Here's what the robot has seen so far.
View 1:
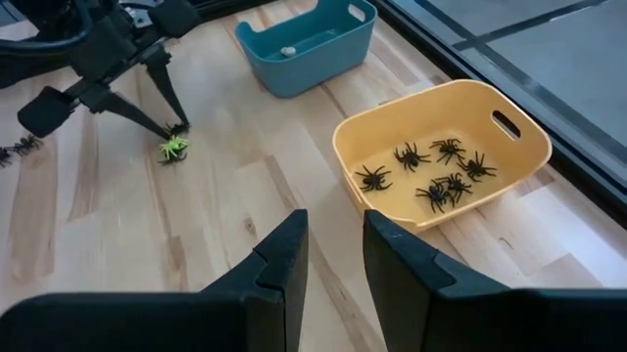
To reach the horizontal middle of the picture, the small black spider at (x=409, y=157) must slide left.
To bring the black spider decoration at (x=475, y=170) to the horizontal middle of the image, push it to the left.
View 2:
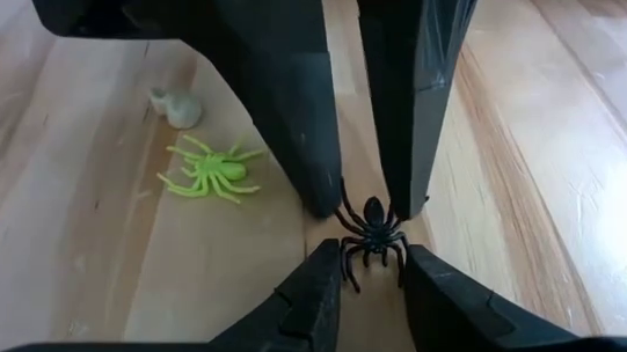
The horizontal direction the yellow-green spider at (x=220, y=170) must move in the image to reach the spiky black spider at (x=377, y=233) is right.
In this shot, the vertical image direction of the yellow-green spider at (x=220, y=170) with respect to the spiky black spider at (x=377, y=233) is up.
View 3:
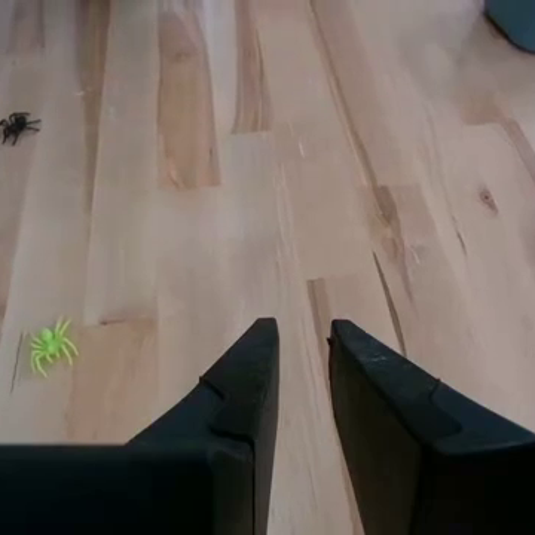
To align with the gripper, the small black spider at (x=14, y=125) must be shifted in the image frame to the right.
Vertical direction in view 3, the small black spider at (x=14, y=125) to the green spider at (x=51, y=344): down.
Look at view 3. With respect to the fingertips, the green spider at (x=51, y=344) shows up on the left side of the frame.
